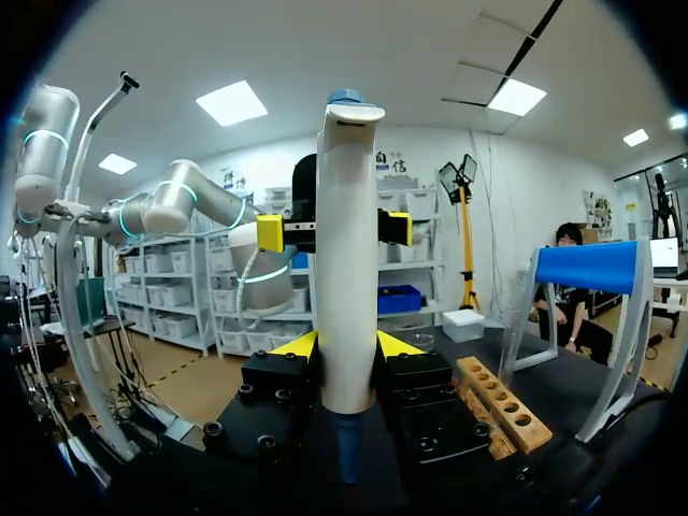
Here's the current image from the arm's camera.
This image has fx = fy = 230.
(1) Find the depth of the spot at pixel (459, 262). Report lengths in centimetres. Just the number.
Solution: 237.4
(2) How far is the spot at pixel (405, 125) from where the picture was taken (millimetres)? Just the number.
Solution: 2491
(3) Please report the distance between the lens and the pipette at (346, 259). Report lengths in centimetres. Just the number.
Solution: 8.4
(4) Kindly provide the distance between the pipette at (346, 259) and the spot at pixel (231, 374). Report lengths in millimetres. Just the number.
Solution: 2248
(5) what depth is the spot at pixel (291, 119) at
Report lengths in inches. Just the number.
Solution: 89.4
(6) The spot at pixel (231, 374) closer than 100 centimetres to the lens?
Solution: no
